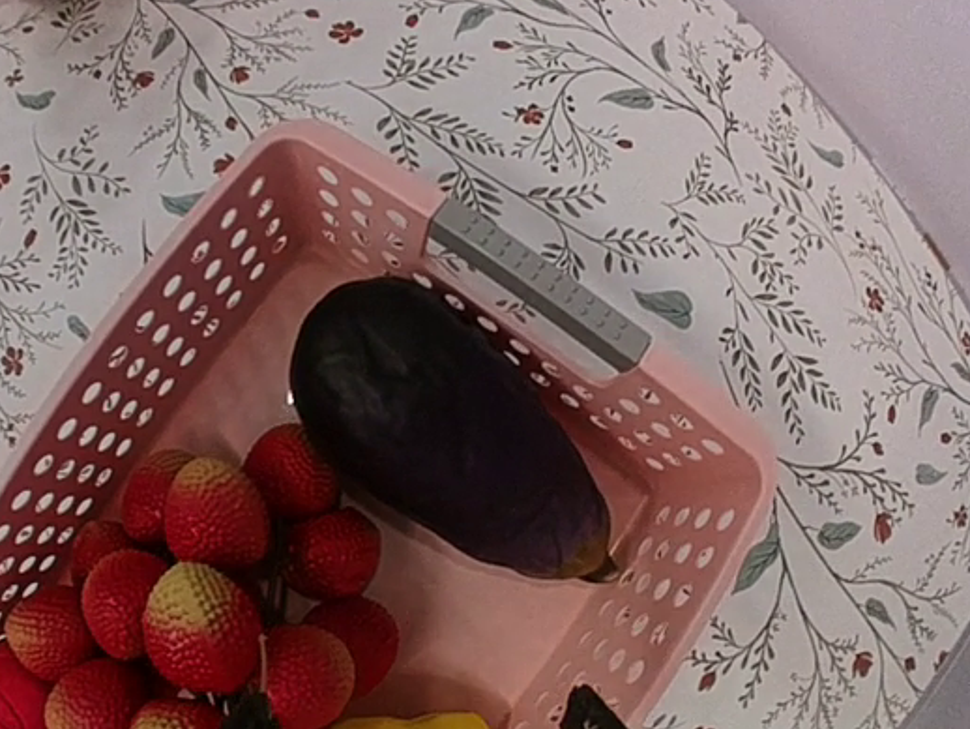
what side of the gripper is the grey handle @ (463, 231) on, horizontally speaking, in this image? right
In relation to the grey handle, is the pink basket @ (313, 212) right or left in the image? left
